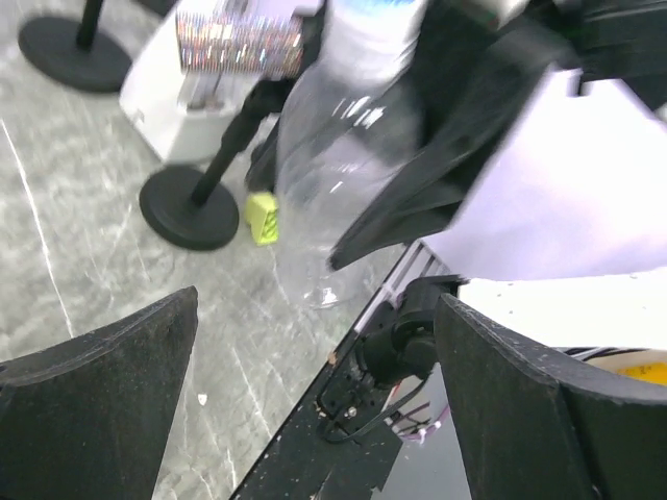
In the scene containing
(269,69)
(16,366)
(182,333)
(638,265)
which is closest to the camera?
(16,366)

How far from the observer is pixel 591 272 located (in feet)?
2.033

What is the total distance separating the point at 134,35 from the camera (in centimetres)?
55.2

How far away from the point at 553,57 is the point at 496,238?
21.76 inches

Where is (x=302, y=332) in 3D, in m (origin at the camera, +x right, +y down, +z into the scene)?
(-0.033, 0.091, 0.463)

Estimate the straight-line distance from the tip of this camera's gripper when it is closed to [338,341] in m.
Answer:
0.350

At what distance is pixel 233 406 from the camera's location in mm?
371

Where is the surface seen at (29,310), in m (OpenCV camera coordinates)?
(-0.234, 0.045, 0.312)

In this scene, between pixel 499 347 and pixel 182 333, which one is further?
pixel 182 333

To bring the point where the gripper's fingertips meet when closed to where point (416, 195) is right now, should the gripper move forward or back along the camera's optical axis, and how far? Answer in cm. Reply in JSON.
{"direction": "forward", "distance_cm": 4.5}

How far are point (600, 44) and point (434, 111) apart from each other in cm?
9.4

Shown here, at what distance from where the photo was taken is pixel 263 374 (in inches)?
15.97

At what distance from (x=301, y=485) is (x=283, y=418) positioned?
0.061 metres

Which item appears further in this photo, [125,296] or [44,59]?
[44,59]

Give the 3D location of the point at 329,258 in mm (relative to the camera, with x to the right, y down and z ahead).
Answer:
(-1, 3, 193)

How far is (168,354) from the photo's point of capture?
12.1cm

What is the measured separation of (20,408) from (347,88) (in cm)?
13.8

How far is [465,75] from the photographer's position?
17.9 centimetres

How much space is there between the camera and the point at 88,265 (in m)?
0.357

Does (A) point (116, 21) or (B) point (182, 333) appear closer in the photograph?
(B) point (182, 333)

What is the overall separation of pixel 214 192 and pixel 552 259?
51.8 cm

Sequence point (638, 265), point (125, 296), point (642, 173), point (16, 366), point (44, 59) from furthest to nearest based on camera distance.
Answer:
point (638, 265) > point (642, 173) > point (44, 59) > point (125, 296) > point (16, 366)

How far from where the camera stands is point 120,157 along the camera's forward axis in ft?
1.429

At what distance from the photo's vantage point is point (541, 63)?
0.145 meters

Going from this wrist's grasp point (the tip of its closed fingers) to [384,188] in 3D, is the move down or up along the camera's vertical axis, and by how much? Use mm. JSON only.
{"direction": "up", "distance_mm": 47}

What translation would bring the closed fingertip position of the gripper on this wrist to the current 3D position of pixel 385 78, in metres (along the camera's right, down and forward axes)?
(0.025, -0.082, 0.000)

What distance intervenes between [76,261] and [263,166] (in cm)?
24.1
